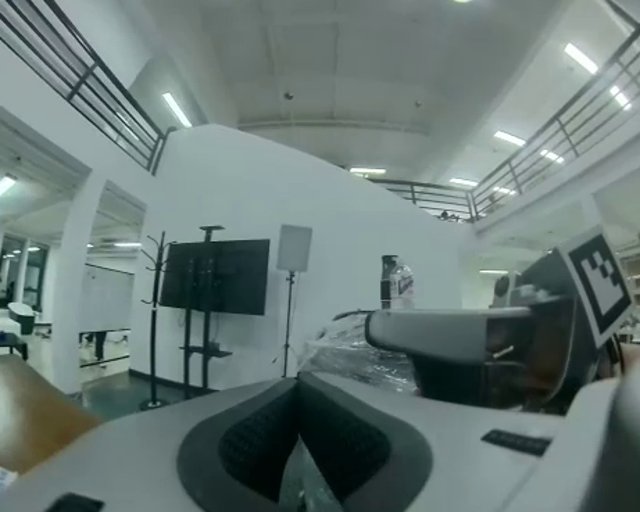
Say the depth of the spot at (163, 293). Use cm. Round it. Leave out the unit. 182
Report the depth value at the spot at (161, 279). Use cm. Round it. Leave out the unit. 202
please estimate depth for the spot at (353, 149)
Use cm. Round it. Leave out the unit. 630
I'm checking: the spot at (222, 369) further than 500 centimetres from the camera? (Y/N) N
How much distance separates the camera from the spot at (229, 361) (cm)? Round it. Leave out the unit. 195
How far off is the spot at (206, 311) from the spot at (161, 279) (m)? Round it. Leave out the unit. 0.93
